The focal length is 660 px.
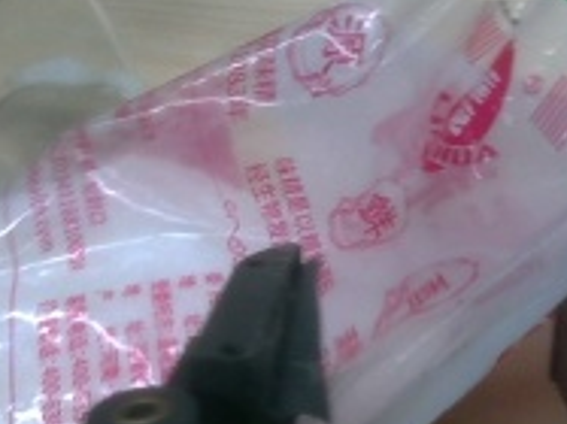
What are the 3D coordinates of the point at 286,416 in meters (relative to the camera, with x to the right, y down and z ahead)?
(0.001, 0.024, 0.076)

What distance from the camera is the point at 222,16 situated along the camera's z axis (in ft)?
0.976

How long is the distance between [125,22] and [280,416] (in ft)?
0.887

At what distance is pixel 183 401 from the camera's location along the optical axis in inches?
2.71

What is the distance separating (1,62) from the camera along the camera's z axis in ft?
0.680

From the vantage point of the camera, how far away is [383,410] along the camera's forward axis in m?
0.082

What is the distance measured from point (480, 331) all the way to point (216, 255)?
47mm

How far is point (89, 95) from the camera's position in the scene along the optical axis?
232 mm

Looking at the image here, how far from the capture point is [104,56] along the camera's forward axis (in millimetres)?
236

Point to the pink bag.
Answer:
(228, 192)

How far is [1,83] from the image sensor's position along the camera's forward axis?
0.690 feet

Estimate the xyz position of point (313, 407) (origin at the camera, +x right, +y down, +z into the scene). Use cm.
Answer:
(0.4, 2.4, 7.9)

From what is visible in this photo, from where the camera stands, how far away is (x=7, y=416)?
10.4 cm
